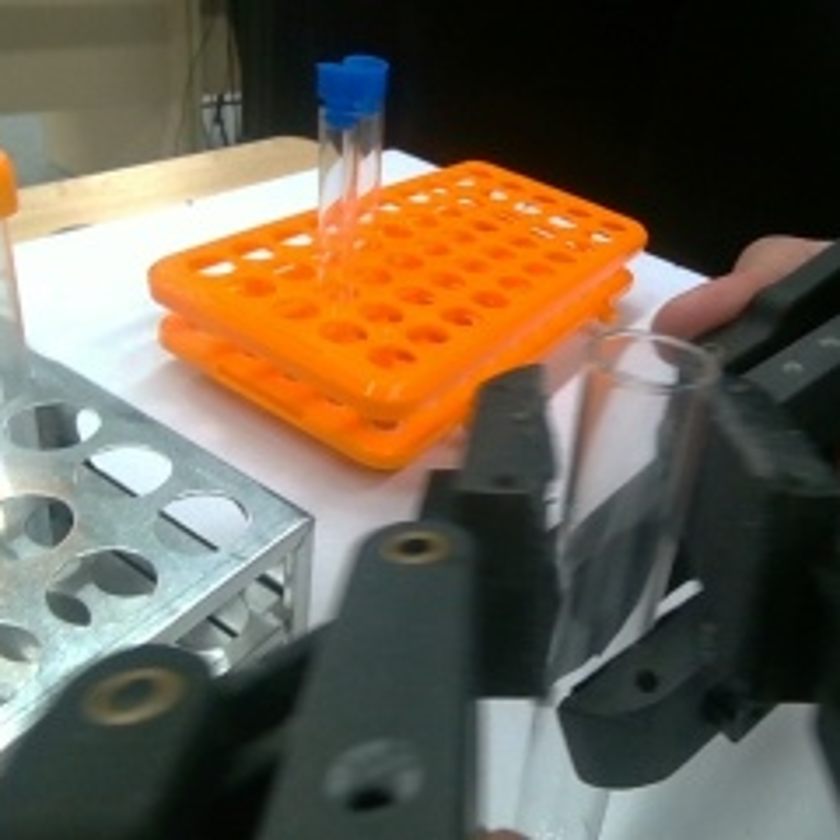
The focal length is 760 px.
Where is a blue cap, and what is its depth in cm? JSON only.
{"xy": [351, 78], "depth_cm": 26.8}
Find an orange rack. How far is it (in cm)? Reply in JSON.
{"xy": [488, 271], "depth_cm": 34.7}
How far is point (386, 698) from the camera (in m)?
0.05
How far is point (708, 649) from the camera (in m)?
0.10
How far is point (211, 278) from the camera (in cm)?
29.2
